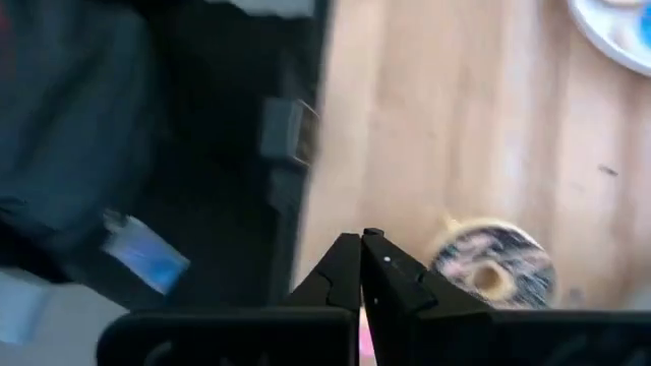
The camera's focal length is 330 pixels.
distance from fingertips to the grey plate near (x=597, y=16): 24.2 cm
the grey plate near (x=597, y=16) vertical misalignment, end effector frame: 8.4 cm up
